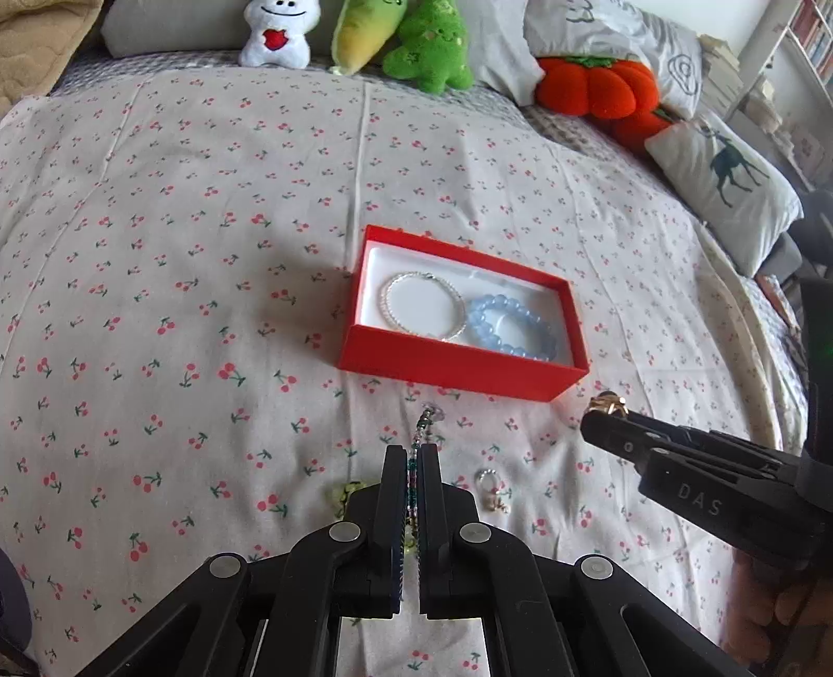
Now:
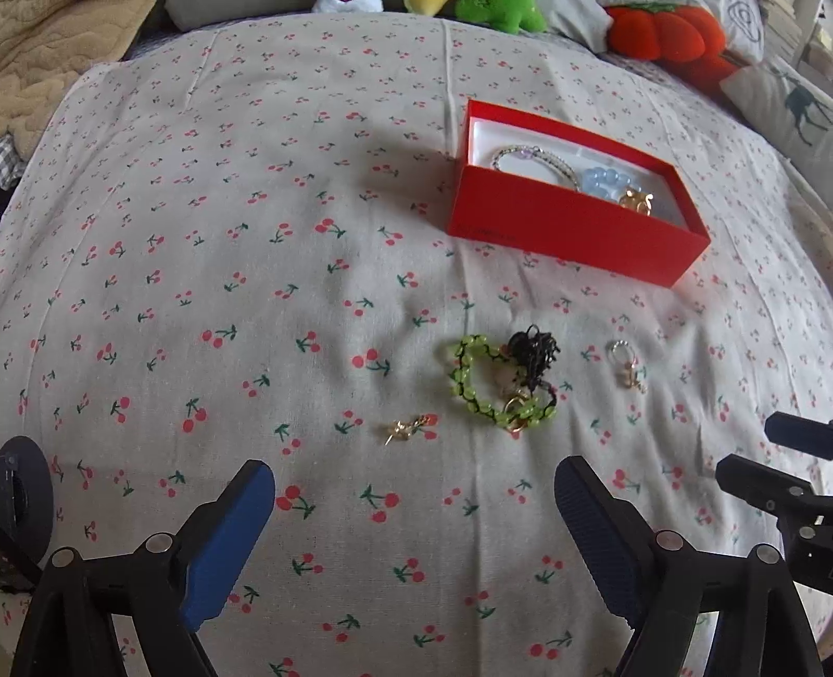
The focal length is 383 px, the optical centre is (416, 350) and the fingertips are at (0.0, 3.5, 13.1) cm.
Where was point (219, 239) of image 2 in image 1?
[135, 375]
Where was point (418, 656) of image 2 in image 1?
out of view
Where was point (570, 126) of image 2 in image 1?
[467, 242]
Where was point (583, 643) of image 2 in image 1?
out of view
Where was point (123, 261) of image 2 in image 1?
[51, 383]
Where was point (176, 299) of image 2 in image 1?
[104, 437]
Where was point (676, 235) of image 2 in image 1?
[551, 370]
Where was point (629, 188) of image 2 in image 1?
[517, 312]
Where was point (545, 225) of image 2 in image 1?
[426, 366]
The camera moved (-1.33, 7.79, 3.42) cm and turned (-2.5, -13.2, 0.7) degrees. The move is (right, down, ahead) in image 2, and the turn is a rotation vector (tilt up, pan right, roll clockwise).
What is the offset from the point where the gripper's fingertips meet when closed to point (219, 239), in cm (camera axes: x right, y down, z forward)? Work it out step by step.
Match in image 1: (135, 375)
Lens distortion: too large to triangulate
Depth by eye ≈ 20.8 cm
Right of the camera ≈ -12.2 cm
Down from the camera ≈ -6.9 cm
Offset = (right, down, depth) − fingertips = (-12.2, -6.9, 20.8) − (0.0, 3.5, 13.1) = (-12.2, -10.4, 7.7) cm
Between the fingers? no
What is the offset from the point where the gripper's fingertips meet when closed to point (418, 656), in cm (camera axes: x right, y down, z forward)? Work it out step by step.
Match in image 1: out of view, so can't triangulate
Depth by eye ≈ 11.7 cm
Right of the camera ≈ 0.1 cm
Down from the camera ≈ 12.3 cm
Offset = (right, down, depth) − fingertips = (0.1, 12.3, 11.7) − (0.0, 3.5, 13.1) = (0.1, 8.8, -1.4) cm
Between the fingers? no
